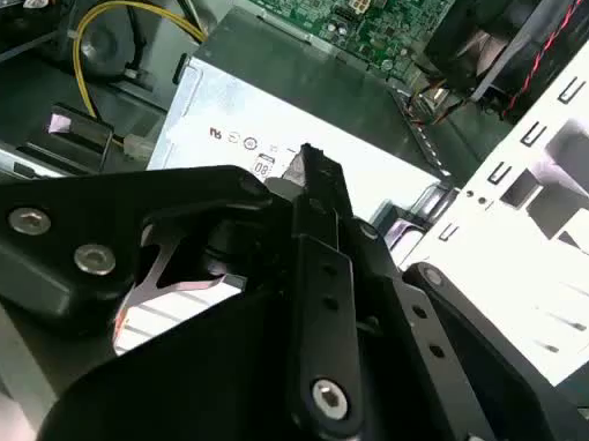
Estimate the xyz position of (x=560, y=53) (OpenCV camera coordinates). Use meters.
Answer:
(0.110, -0.069, 0.188)

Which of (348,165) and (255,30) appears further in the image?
(255,30)

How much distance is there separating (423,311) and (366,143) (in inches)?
5.29

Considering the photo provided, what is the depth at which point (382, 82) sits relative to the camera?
1.144ft

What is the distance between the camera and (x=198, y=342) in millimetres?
74

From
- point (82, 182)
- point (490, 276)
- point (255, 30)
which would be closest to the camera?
point (82, 182)

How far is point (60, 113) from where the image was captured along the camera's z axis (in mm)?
214

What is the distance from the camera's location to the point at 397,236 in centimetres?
23.4

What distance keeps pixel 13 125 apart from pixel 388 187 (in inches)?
8.37

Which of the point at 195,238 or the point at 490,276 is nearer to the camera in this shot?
the point at 195,238

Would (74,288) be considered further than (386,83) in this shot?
No

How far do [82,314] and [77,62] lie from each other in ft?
0.860

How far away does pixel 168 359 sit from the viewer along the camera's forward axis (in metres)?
0.069

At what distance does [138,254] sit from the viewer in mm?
79

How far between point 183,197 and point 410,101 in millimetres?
232

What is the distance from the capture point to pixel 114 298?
0.070 m

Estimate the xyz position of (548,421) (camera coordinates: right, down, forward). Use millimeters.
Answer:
(45, 36, 83)

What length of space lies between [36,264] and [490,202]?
20.1cm

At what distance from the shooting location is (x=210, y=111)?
20.9 cm

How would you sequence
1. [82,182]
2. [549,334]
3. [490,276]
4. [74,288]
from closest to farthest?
[74,288] → [82,182] → [490,276] → [549,334]

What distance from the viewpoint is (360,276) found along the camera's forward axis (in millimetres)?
107

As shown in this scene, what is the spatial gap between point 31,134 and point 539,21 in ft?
0.773

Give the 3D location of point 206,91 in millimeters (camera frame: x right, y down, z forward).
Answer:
(-40, -59, 204)
